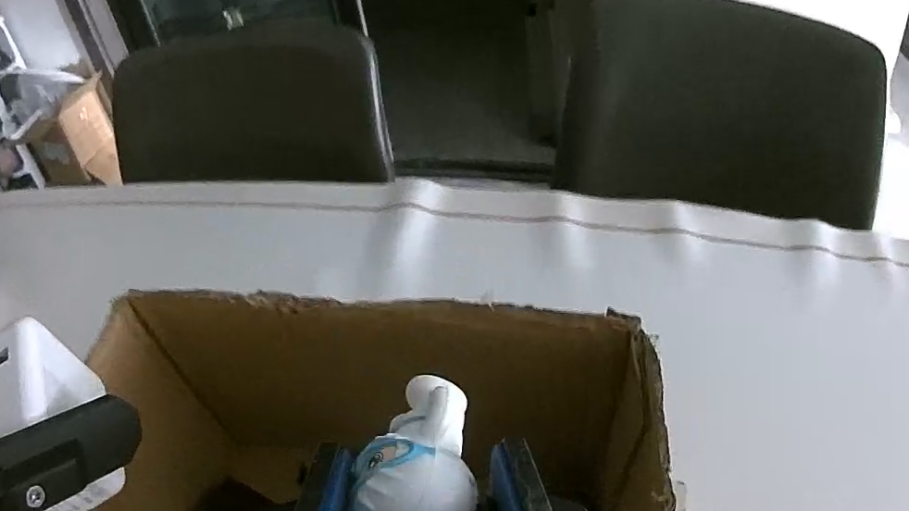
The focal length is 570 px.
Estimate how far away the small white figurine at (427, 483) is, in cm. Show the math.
Physical size ≈ 2.4 cm
Edge pixels: (354, 479), (476, 487)
Size in pixels = √((476 - 354)² + (487 - 479)²) = 122 px
Depth = focal length · physical size / size in pixels = 570 · 2.4 / 122 = 11.2 cm
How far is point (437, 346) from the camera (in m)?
0.227
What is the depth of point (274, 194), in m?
0.524
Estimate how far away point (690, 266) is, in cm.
40.2
